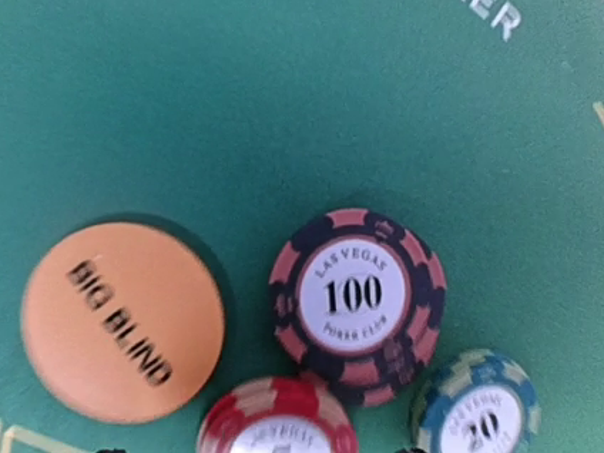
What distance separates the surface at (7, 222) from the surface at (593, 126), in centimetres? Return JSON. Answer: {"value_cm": 18}
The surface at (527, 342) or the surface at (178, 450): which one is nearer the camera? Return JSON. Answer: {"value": "surface at (178, 450)"}
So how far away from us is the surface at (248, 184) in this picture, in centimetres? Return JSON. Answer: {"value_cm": 12}
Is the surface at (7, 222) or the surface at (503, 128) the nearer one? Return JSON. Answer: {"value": "surface at (7, 222)"}
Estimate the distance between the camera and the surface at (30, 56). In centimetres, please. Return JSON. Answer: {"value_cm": 10}
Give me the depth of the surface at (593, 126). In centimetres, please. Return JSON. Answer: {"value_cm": 14}
